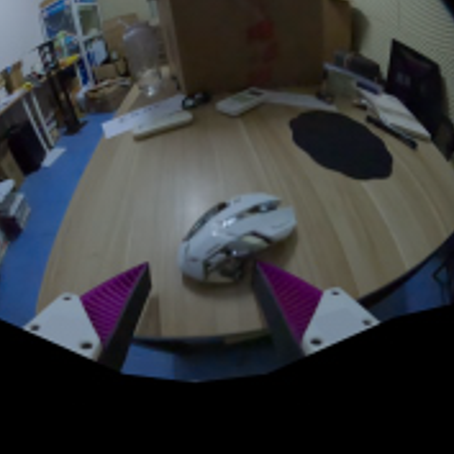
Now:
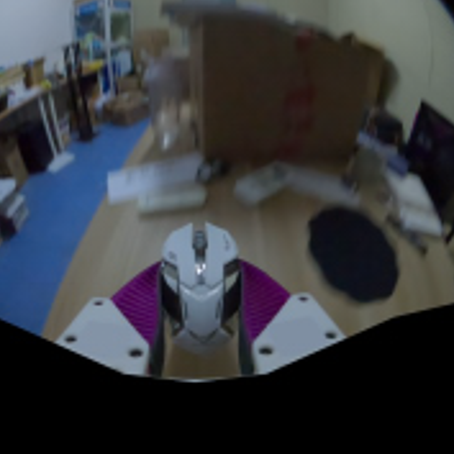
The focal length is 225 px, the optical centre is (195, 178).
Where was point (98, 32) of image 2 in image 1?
[69, 28]
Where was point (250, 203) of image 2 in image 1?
[232, 113]
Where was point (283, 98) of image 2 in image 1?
[246, 31]
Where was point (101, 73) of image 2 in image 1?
[78, 66]
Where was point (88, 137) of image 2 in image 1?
[76, 128]
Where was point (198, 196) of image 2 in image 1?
[186, 116]
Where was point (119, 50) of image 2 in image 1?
[91, 41]
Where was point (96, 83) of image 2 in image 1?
[74, 77]
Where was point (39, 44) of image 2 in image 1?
[14, 51]
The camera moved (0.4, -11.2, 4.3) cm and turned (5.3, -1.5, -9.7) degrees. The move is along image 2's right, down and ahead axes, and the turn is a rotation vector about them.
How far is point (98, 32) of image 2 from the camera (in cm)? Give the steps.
Same point in image 1: (69, 28)
Lens distortion: too large to triangulate
Depth: about 248.8 cm
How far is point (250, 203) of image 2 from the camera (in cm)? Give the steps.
Same point in image 1: (232, 113)
Lens distortion: small
Corrected for the turn = (232, 113) rotated by (-5.3, 1.5, 9.7) degrees = (246, 142)
Parallax in y = 142 - 203 = -61 px
Pixels from centre = 142 - 178 = -36 px
Depth = (focal length * move down - pixels from centre * move ahead) / parallax = (225 * (-11.2) - (-36) * 4.3) / (-61) = (-2520 - (-154.8)) / (-61) = -2365.2 / (-61) = 38.8 cm
